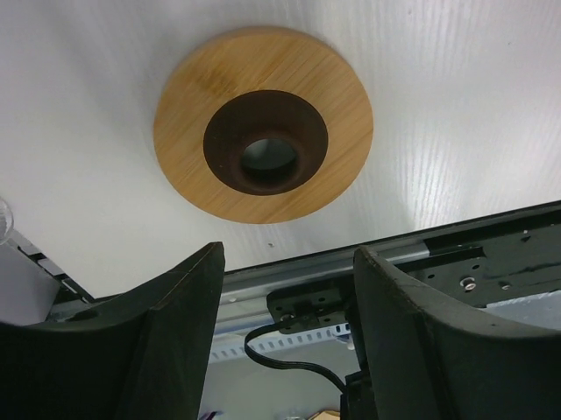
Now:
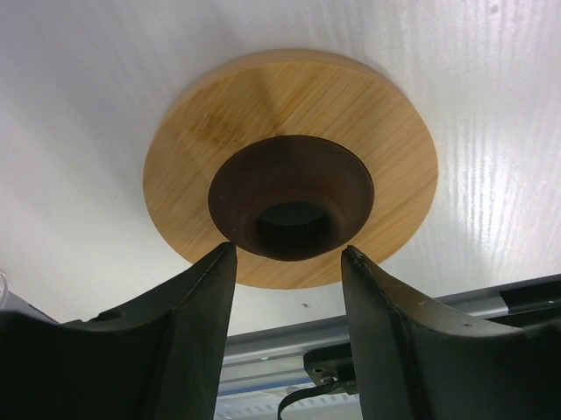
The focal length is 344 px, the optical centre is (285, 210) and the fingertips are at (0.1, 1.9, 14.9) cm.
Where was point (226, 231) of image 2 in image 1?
[215, 167]
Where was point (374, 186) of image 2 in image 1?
[328, 134]
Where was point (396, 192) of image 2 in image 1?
[344, 140]
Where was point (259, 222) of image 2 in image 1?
[241, 158]
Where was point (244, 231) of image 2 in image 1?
[229, 167]
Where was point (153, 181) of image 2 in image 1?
[163, 121]
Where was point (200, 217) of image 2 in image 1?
[196, 153]
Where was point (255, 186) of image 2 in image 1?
[242, 126]
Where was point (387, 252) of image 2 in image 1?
[337, 190]
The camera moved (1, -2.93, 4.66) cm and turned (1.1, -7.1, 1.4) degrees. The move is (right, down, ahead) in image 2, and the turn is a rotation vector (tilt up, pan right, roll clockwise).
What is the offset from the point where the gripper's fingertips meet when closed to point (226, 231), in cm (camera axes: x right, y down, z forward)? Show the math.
In image 1: (215, 167)
Lens distortion: small
With the camera's turn undone = (215, 167) rotated by (-1.1, 7.1, -1.4) degrees = (258, 176)
Disparity in y = 176 - 231 = -55 px
Pixels from centre = 176 - 210 = -34 px
Depth = (focal length * move down - pixels from centre * move ahead) / disparity = (344 * (-2.93) - (-34) * 4.66) / (-55) = (-1007.92 - (-158.44)) / (-55) = -849.48 / (-55) = 15.4 cm
Right of the camera = (x - centre x) * depth / focal length = (226 - 285) * 15.4 / 344 = -2.6 cm
Down from the camera = (y - centre y) * depth / focal length = (231 - 210) * 15.4 / 344 = 0.9 cm
Offset = (right, down, depth) - fingertips = (-2.6, 0.9, 15.4) - (0.1, 1.9, 14.9) = (-2.7, -1.0, 0.5) cm
Between the fingers? maybe
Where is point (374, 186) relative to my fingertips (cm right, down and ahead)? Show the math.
In image 1: (328, 134)
Lens distortion: small
With the camera's turn undone = (328, 134) rotated by (-1.1, 7.1, -1.4) degrees = (370, 138)
Disparity in y = 138 - 186 = -48 px
Pixels from centre = 138 - 210 = -72 px
Depth = (focal length * move down - pixels from centre * move ahead) / disparity = (344 * (-2.93) - (-72) * 4.66) / (-48) = (-1007.92 - (-335.52)) / (-48) = -672.4 / (-48) = 14.0 cm
Right of the camera = (x - centre x) * depth / focal length = (374 - 285) * 14.0 / 344 = 3.6 cm
Down from the camera = (y - centre y) * depth / focal length = (186 - 210) * 14.0 / 344 = -1.0 cm
Offset = (right, down, depth) - fingertips = (3.6, -1.0, 14.0) - (0.1, 1.9, 14.9) = (3.5, -2.9, -0.9) cm
Between the fingers? no
